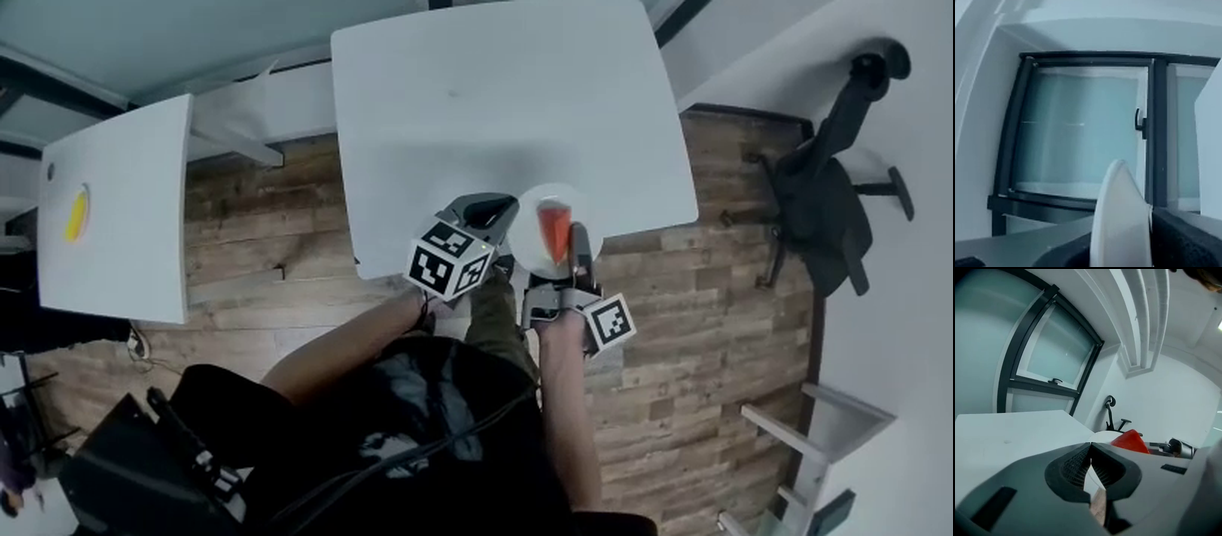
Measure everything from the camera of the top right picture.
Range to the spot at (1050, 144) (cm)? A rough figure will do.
~104 cm
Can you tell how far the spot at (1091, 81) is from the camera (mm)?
~1058 mm
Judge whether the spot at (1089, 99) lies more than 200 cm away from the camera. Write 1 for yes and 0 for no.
0
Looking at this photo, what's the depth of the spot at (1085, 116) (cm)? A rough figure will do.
~102 cm
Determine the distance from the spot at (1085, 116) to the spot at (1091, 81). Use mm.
~214 mm
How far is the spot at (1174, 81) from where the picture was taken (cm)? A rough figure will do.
~93 cm
